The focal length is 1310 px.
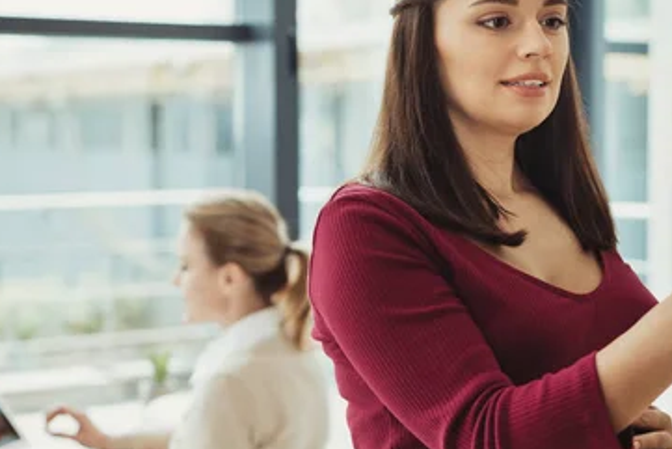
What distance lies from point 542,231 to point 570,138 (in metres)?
0.19

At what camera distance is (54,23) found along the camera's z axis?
3.17 metres

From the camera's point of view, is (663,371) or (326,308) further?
(326,308)

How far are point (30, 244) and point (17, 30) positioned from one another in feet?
2.30

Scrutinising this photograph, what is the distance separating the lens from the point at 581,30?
391 cm

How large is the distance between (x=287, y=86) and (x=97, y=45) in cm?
49

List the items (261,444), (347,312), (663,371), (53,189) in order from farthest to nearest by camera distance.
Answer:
(53,189) > (261,444) > (347,312) > (663,371)

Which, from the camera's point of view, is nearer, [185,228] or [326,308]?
[326,308]

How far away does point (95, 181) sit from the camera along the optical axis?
11.7 ft

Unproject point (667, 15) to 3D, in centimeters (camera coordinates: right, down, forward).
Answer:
(85, -54, 335)

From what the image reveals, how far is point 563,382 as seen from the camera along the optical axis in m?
1.04

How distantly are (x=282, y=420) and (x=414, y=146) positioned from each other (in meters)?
1.07

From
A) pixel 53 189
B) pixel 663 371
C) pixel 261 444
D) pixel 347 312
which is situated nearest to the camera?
pixel 663 371

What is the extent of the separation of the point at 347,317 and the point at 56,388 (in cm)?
255

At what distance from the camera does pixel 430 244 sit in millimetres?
1230

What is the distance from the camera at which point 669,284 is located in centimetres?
337

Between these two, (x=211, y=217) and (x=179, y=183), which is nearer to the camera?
(x=211, y=217)

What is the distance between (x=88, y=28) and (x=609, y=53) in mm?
1606

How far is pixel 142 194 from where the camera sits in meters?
3.62

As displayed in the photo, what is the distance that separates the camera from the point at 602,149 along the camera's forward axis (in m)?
3.92

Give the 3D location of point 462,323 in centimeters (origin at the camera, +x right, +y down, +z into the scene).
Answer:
(11, 9, 115)

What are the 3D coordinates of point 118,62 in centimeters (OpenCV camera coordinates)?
(-57, -42, 345)

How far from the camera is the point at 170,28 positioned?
3.34 m
